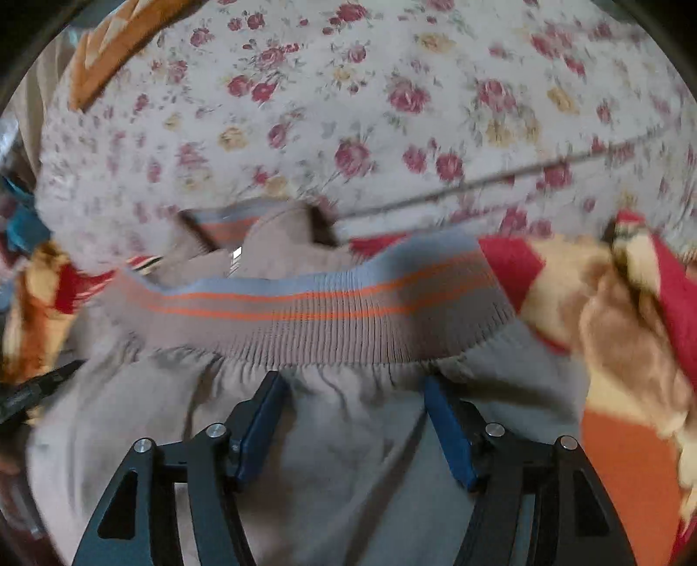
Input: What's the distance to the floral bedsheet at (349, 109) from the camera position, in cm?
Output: About 15 centimetres
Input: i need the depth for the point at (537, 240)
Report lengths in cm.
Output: About 16 centimetres
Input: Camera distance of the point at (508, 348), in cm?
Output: About 10 centimetres
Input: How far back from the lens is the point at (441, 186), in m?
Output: About 0.16 metres
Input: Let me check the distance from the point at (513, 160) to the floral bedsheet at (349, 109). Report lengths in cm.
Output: About 12 centimetres
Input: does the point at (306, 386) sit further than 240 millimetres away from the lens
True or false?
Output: False
